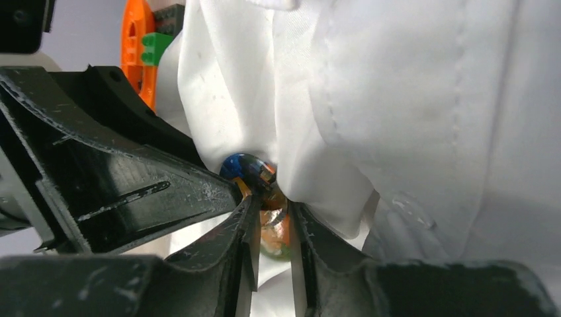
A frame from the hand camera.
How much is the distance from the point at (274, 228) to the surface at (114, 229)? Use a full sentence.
The actual distance between the point at (274, 228) and the surface at (114, 229) is close to 85 mm.
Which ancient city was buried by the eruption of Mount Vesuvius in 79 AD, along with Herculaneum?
Pompeii.
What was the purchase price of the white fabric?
The photo cannot tell.
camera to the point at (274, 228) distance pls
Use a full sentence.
Measured from the camera, the point at (274, 228) is 148 mm away.
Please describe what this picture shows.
A close-up view shows black gripper parts around a small, shiny, multicoloured object against folds of white fabric, with orange and green items in the upper left.
